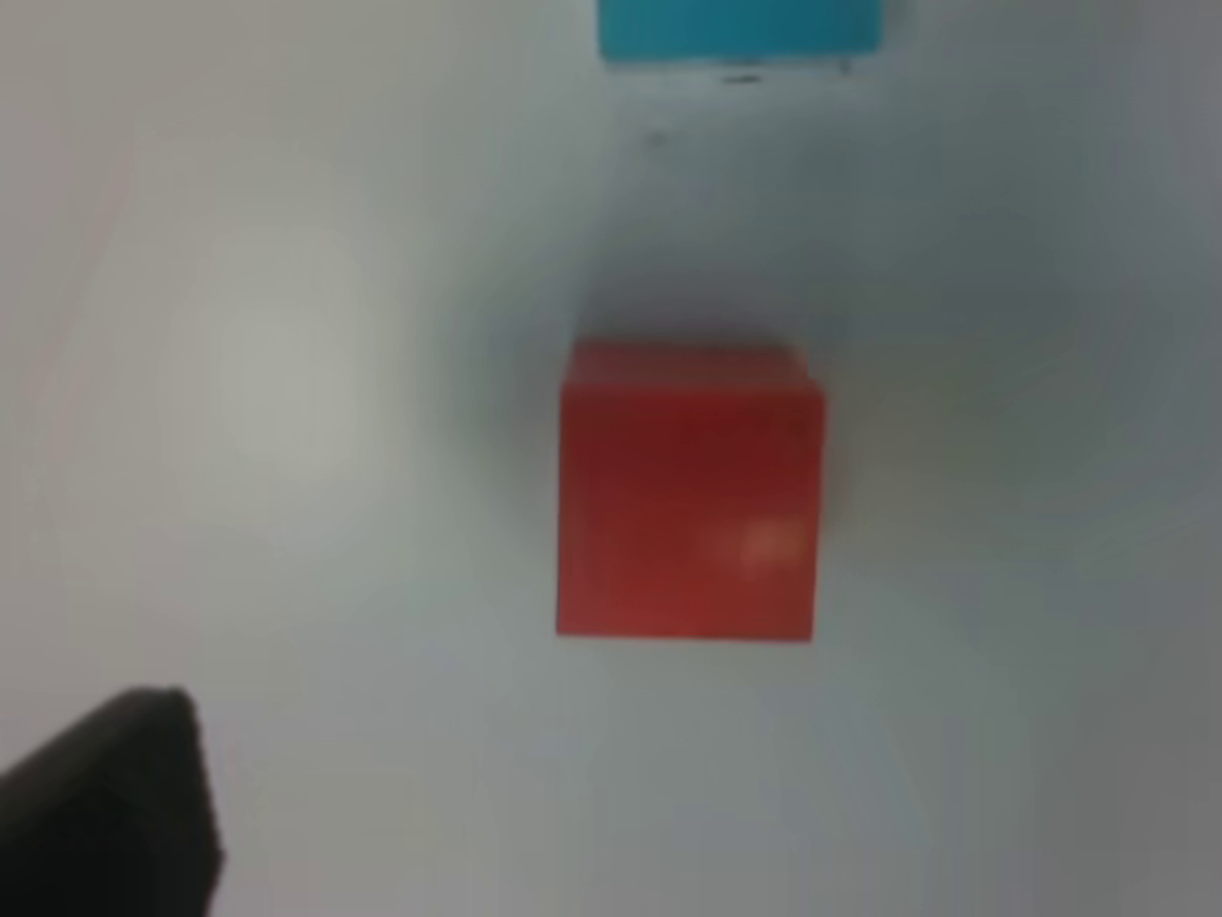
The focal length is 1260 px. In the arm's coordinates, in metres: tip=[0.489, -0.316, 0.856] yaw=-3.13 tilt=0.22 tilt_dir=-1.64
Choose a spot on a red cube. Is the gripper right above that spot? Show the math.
Red cube: pixel (690, 488)
Spot straight below the gripper: (687, 528)
Offset right in the image ≈ 0.001 m
Offset up in the image ≈ 0.006 m
Image right, in the arm's axes = (cos(yaw), sin(yaw)) = (cos(-3.13), sin(-3.13)) = (-1.000, -0.012)
Image up, in the arm's axes = (-sin(yaw), cos(yaw)) = (0.012, -1.000)
Move = offset right × image right + offset up × image up = 0.001 × (-1.000, -0.012) + 0.006 × (0.012, -1.000) = (-0.001, -0.006) m
New position = tip + move = (0.489, -0.316) + (-0.001, -0.006) = (0.488, -0.322) m
Distance to move = √((-0.001)² + (-0.006)²) = 0.006 m
Lined up (within 0.02 m)? 0.006 < 0.02, so yes
